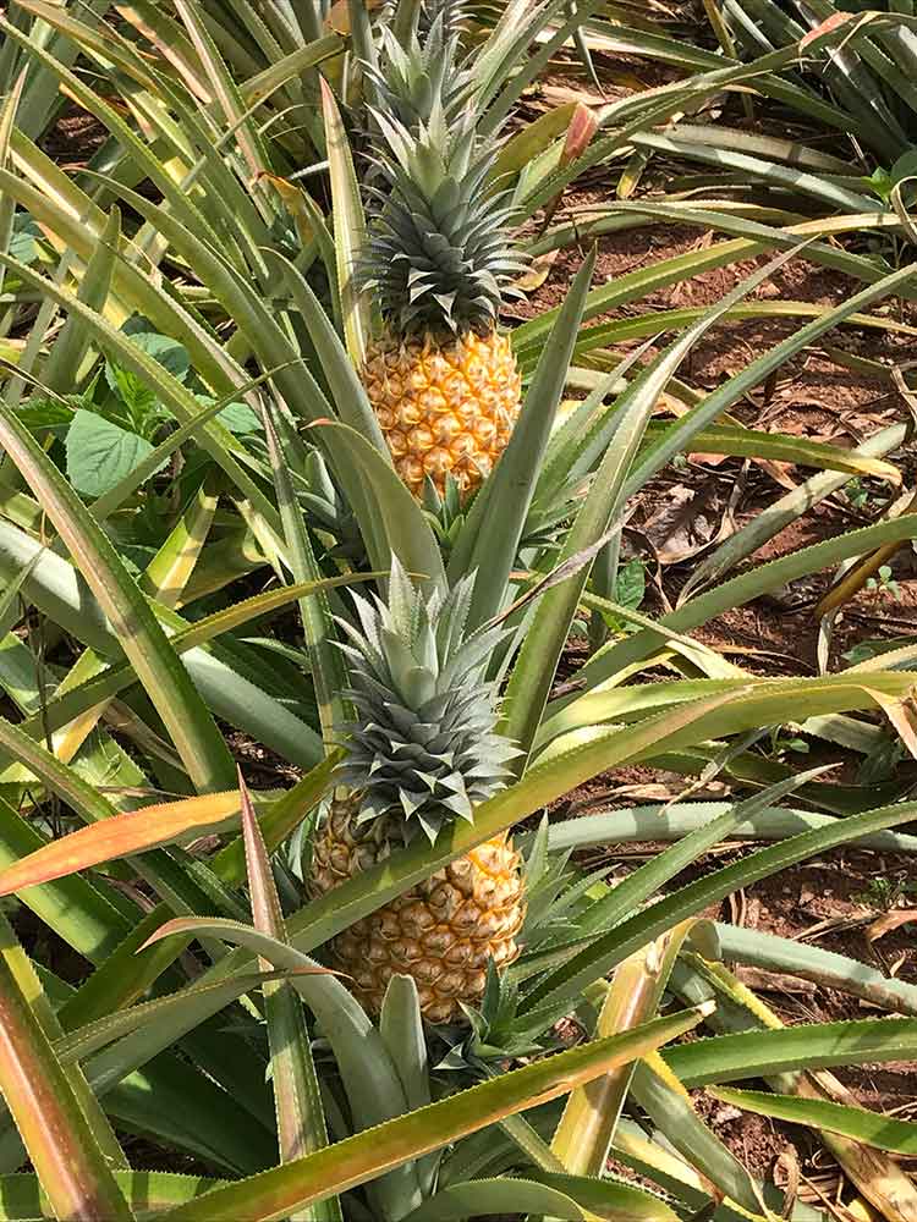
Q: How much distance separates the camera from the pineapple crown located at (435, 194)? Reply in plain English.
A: Roughly 119.8 centimeters.
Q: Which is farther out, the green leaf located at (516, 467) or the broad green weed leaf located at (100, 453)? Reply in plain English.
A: That's the broad green weed leaf.
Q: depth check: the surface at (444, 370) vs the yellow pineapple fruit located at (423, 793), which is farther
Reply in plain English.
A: I think the surface at (444, 370).
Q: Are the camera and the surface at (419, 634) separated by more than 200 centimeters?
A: No.
